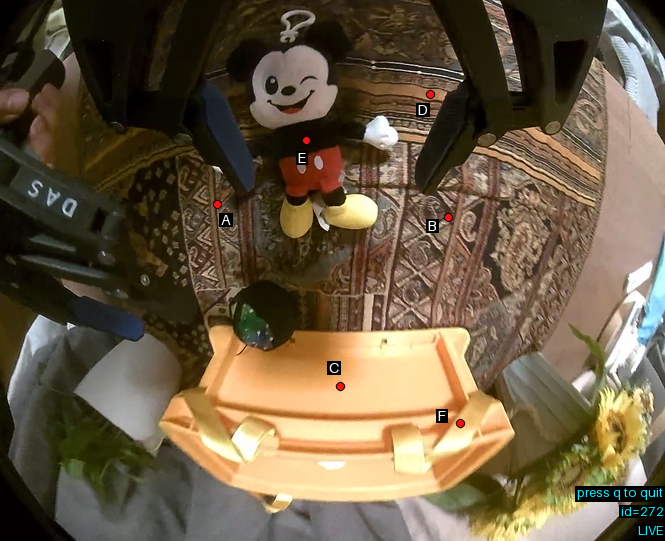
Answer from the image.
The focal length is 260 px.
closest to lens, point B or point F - point F
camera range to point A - 8 in
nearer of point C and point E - point E
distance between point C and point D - 10 in
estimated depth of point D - 6 in
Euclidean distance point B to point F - 7 in
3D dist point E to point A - 4 in
